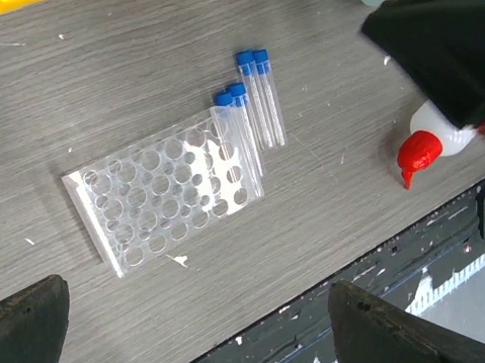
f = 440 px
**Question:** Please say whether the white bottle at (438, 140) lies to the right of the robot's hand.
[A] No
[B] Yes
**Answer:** [B]

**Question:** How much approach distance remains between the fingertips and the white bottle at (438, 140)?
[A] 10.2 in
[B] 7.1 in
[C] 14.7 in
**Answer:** [A]

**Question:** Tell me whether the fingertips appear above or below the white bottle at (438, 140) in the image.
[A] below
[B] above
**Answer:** [A]

